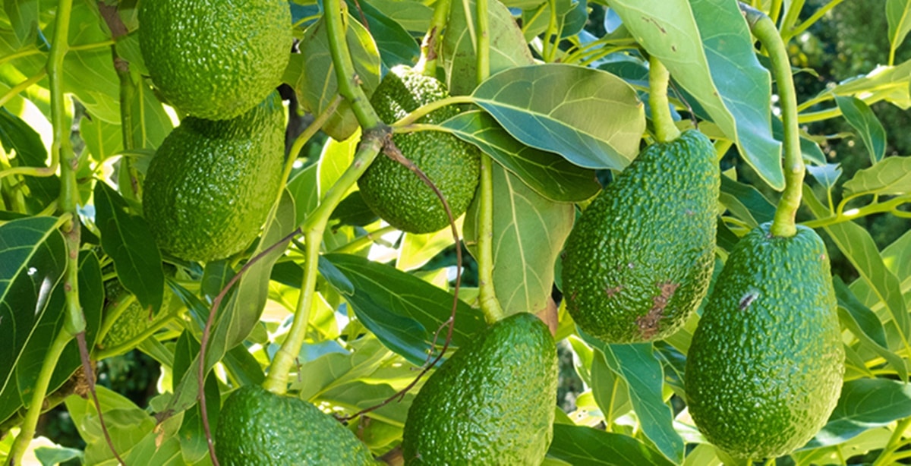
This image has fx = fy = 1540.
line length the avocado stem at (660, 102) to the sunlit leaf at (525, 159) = 7.0 cm
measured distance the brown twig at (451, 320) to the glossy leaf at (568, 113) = 11.6 cm
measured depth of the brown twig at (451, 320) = 70.9 cm
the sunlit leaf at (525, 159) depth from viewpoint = 74.0 cm
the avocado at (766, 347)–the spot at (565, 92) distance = 15.8 cm
